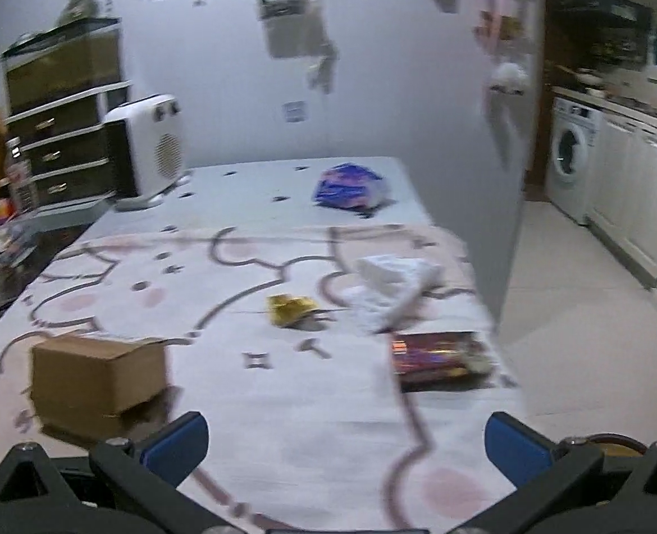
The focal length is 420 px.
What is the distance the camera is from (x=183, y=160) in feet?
3.322

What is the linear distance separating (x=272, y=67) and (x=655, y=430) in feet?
5.634

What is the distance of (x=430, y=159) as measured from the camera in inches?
45.63

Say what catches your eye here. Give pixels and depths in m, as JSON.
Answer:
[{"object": "dark red snack packet", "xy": [434, 361], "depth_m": 0.374}, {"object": "white fan heater", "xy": [148, 147], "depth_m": 0.847}, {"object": "pink cartoon cloth", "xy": [291, 414], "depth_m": 0.358}, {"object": "brown cardboard box", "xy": [97, 378], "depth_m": 0.302}, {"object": "gold wrapper", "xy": [291, 309], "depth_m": 0.469}, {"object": "blue-purple bag", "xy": [350, 187], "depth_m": 0.769}]

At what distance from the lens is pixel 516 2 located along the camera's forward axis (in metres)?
0.904

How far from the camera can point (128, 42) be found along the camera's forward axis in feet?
3.283

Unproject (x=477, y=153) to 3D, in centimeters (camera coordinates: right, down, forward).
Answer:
(42.8, -34.2, 114.1)

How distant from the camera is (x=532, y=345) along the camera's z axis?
1.536m

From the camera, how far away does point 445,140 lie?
1127 millimetres

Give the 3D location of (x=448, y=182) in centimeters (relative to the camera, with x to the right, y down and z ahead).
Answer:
(35.2, -25.5, 119.1)

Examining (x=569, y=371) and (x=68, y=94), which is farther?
(x=569, y=371)

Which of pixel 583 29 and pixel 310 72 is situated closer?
pixel 310 72

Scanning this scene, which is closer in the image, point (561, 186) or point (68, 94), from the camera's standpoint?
point (68, 94)

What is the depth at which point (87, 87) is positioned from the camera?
34.36 inches

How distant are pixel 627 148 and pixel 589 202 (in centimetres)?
56.7

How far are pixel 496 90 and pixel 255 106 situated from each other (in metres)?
0.665

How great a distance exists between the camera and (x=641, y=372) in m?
1.331

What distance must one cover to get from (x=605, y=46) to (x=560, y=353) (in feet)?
8.794
